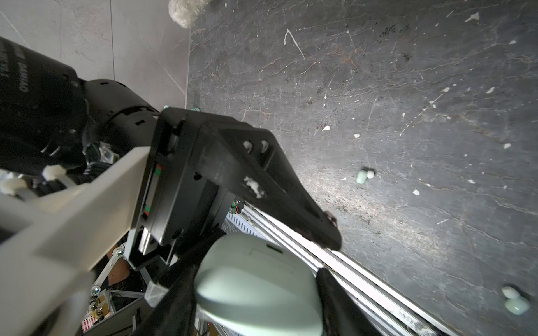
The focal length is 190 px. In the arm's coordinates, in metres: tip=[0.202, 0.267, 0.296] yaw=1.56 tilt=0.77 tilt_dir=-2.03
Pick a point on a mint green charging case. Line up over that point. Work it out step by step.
Mint green charging case: pixel (255, 276)
Where the gripper would land: (255, 276)
Gap right in the image ~ 0.012 m
Gap up in the image ~ 0.013 m
Image right, in the arm's axes = (cos(yaw), sin(yaw)) = (cos(1.56), sin(1.56)) = (0.011, 1.000)
Image up, in the arm's axes = (-sin(yaw), cos(yaw)) = (-1.000, 0.011)
Move = gap right * image right + gap up * image up = 0.012 * (0.011, 1.000) + 0.013 * (-1.000, 0.011) = (-0.013, 0.012) m
Goal = tip + move = (0.202, 0.267) + (-0.013, 0.012) = (0.189, 0.279) m
Length of the move = sqrt((-0.013)**2 + 0.012**2) = 0.018 m
Lined up before the move (within 0.02 m)? 0.018 < 0.02, so yes
